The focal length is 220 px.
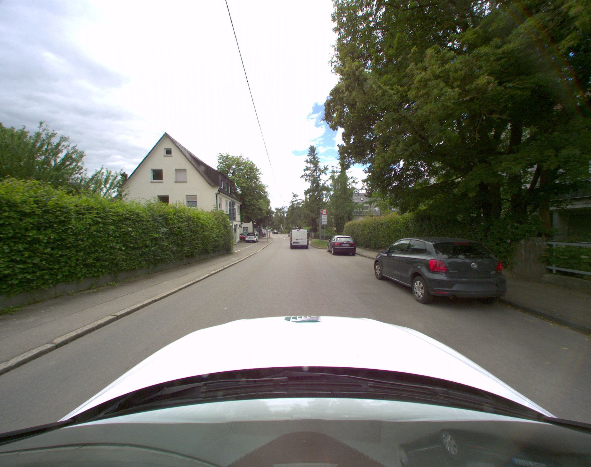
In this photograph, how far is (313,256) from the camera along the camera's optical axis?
48.0 feet

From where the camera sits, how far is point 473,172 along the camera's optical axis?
6.10 m

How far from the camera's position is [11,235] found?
421cm

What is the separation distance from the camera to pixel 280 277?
25.2ft

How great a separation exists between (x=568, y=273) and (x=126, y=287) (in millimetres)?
11847

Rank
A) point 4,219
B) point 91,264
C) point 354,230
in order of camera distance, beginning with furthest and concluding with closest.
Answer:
1. point 354,230
2. point 91,264
3. point 4,219

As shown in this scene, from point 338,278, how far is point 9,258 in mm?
7503

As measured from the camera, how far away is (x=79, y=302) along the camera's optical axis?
486 cm

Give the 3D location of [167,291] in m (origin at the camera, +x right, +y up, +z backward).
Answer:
(-3.59, -1.60, -6.03)

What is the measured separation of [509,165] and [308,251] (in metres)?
14.2

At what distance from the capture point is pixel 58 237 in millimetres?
4985

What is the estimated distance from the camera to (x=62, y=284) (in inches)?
206

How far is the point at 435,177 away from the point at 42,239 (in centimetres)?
1446

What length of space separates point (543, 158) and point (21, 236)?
11.0 metres

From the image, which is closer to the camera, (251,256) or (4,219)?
(4,219)

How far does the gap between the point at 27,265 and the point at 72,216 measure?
145 cm

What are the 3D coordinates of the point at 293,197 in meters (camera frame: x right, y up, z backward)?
(-1.34, 7.83, -50.39)

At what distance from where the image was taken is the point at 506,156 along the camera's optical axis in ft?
17.2

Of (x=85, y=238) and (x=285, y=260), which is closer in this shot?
(x=85, y=238)

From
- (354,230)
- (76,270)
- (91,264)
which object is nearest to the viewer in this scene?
(76,270)

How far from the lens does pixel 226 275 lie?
8.62 metres

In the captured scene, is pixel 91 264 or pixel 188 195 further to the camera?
pixel 188 195

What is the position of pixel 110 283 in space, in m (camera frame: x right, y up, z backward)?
(-5.45, -1.47, -6.38)
